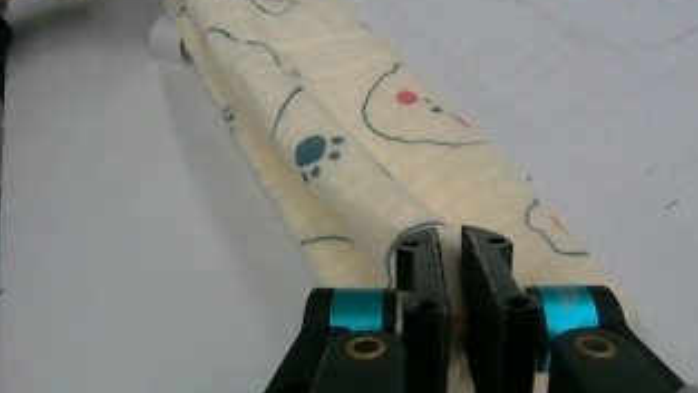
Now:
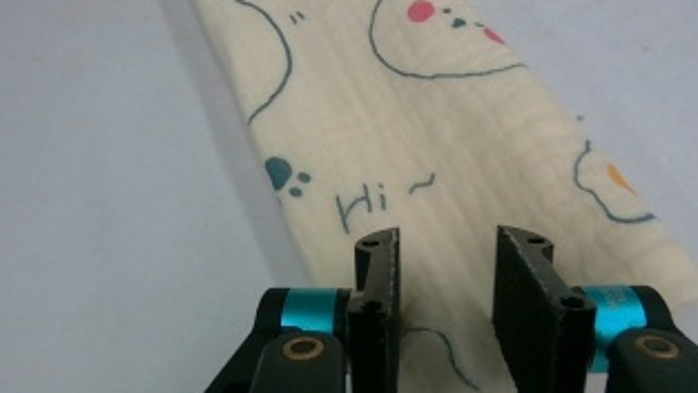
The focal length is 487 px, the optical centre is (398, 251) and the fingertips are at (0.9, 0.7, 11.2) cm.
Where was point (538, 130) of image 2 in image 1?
[497, 186]
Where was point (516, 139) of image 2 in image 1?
[480, 190]
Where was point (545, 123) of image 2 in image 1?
[502, 182]
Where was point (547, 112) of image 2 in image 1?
[504, 175]
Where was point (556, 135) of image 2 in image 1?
[511, 191]
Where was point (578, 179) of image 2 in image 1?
[529, 222]
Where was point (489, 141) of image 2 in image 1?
[458, 190]
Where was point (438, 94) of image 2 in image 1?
[417, 154]
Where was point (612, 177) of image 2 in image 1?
[555, 224]
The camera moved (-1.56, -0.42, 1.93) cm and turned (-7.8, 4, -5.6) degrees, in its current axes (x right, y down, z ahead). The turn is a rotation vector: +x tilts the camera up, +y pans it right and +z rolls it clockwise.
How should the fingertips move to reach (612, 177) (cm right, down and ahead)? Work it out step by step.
In image 1: (555, 224)
Lens distortion: small
Corrected for the turn = (555, 224) rotated by (7.8, -4, 5.6) degrees = (525, 172)
Parallax in x = 525 - 612 = -87 px
Pixels from centre = 525 - 398 = 127 px
Depth = (focal length * move right - pixels from centre * move ahead) / parallax = (487 * (-1.56) - 127 * 1.93) / (-87) = (-759.72 - 245.11) / (-87) = -1004.83 / (-87) = 11.5 cm
Right of the camera = (x - centre x) * depth / focal length = (612 - 398) * 11.5 / 487 = 5.1 cm
Down from the camera = (y - centre y) * depth / focal length = (177 - 251) * 11.5 / 487 = -1.7 cm
Offset = (right, down, depth) - fingertips = (5.1, -1.7, 11.5) - (0.9, 0.7, 11.2) = (4.2, -2.4, 0.3) cm
Between the fingers? no
